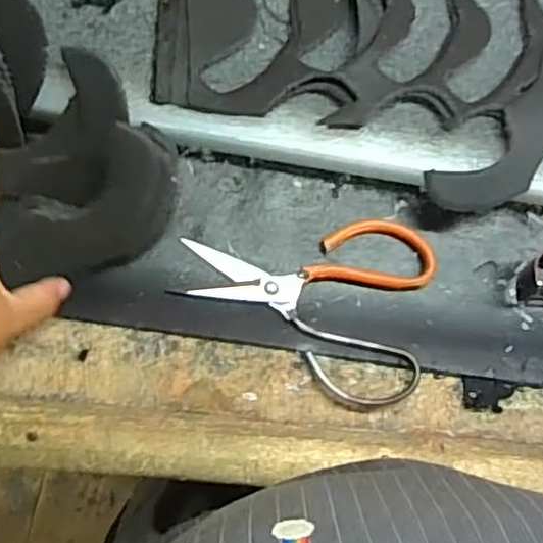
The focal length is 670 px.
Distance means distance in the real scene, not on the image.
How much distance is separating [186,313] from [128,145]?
12.1 centimetres

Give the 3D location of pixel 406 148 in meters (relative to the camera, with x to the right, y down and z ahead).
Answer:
(0.100, -0.091, 0.491)

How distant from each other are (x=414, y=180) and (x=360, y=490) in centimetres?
26.7

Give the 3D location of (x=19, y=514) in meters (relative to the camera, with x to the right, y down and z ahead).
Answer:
(-0.470, 0.458, 1.277)

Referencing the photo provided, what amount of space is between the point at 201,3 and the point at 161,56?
0.047m

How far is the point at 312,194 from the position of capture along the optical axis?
1.697 feet

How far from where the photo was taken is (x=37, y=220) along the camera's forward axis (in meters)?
0.443

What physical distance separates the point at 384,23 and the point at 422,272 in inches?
7.23

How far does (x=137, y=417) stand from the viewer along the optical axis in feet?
1.460

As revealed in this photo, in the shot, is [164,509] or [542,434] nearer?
[542,434]

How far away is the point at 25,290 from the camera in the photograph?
0.441m

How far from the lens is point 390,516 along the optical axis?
272mm

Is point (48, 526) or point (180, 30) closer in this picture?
point (180, 30)

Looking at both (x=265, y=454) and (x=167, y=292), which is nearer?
(x=265, y=454)

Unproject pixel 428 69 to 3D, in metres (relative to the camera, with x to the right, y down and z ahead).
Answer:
(0.115, -0.148, 0.488)

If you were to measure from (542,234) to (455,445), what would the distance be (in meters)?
0.190

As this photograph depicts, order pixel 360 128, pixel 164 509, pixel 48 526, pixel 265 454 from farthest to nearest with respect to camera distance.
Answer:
1. pixel 48 526
2. pixel 164 509
3. pixel 360 128
4. pixel 265 454

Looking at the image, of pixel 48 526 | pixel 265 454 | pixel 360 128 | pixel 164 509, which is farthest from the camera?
pixel 48 526

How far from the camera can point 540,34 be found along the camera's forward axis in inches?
19.75

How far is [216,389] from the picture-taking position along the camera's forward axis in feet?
1.556

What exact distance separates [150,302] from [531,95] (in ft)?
1.050

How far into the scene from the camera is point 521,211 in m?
0.526

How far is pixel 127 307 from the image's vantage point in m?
0.479
